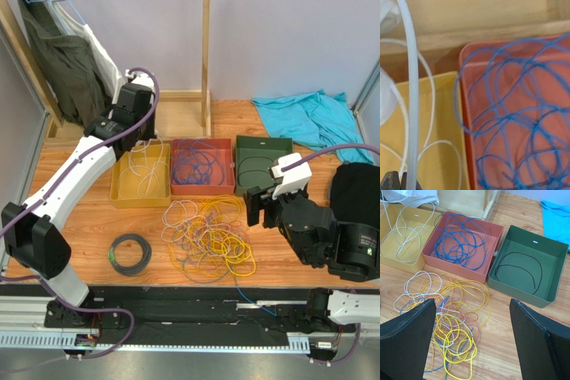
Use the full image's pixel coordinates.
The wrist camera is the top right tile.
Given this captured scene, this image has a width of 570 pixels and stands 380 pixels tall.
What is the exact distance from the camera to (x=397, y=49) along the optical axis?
339 mm

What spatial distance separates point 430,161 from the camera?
0.373 metres

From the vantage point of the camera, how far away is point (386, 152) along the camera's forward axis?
1.207 feet

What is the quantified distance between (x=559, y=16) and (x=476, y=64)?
0.096 m

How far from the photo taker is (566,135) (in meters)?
0.401

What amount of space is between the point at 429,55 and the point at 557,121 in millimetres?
151

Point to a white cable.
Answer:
(413, 84)

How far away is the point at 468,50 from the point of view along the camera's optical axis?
0.343m

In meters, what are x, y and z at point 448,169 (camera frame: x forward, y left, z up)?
(0.375, 0.027, -0.076)

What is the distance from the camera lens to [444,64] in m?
0.372

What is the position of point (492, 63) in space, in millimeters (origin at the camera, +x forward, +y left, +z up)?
(397, -16, 32)

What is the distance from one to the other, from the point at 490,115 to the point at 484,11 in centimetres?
10.9

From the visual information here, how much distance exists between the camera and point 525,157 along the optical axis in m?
0.390

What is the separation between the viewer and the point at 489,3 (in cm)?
40.9
